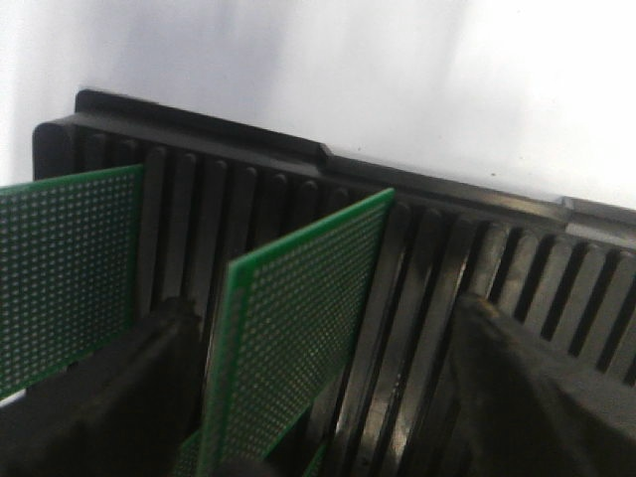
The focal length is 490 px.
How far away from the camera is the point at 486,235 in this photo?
144 millimetres

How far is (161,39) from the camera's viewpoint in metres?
0.177

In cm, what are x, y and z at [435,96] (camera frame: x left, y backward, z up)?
(-4.1, -17.1, 4.2)

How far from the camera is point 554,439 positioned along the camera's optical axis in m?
0.075

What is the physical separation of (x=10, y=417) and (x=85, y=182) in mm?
80

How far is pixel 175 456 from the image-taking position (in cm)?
10.1

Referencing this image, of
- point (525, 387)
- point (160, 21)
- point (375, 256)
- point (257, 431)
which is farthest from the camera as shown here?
point (160, 21)

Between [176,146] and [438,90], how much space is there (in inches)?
3.56

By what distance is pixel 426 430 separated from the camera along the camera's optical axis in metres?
0.163

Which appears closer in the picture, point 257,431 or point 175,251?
point 257,431

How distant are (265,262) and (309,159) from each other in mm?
90

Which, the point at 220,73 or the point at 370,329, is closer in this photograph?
the point at 370,329

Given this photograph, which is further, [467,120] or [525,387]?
[467,120]

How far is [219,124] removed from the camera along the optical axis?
0.178 metres

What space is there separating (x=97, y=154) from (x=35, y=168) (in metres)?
0.021

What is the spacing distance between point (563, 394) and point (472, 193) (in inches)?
3.72

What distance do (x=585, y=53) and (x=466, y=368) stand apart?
118 mm

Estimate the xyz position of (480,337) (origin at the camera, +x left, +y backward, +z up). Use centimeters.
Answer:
(-3.3, -10.0, -2.5)

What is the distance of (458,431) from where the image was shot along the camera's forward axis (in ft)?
0.530

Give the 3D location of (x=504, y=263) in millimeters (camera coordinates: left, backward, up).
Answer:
(-55, -146, -14)

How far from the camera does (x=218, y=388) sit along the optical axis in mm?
85

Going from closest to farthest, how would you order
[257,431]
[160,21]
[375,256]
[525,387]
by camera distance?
1. [525,387]
2. [257,431]
3. [375,256]
4. [160,21]

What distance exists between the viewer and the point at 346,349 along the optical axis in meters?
0.155
